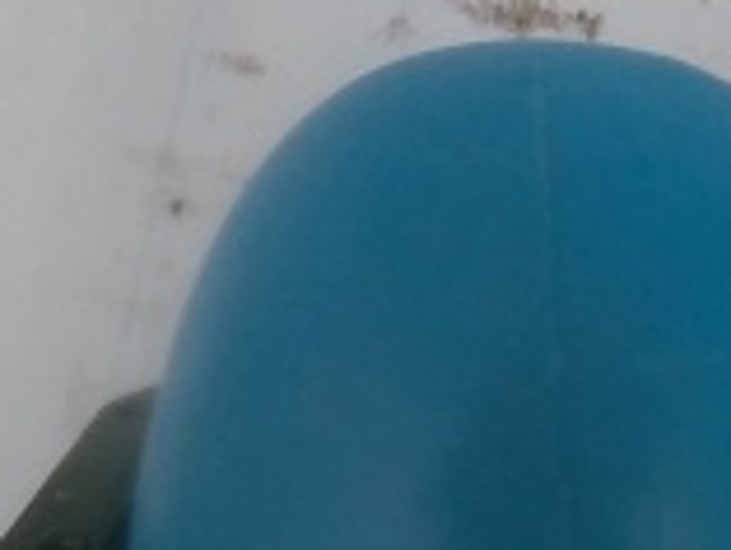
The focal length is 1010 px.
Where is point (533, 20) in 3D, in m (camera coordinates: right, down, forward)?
(0.033, -0.049, 0.205)

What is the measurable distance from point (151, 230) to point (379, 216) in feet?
0.48

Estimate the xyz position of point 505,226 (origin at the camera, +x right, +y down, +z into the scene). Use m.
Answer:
(0.010, -0.003, 0.077)

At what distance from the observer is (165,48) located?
21.2 cm

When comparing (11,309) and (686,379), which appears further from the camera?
(11,309)

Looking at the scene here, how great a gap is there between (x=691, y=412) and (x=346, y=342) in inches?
0.97

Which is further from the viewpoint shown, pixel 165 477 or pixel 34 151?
pixel 34 151

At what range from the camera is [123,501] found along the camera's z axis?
0.08 metres

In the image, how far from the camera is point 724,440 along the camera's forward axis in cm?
6.8

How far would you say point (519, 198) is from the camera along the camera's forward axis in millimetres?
78

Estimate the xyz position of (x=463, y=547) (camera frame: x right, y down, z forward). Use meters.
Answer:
(0.006, 0.018, 0.064)

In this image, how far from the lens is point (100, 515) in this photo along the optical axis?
0.08 metres

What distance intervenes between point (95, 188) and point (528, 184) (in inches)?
6.16

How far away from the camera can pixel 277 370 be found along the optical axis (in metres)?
0.07

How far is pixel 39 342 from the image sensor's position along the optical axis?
0.740ft

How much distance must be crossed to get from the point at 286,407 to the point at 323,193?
19 millimetres

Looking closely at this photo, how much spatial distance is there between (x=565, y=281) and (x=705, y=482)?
0.02m

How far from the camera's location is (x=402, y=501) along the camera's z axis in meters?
0.07

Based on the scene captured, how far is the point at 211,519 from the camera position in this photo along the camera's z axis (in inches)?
2.78
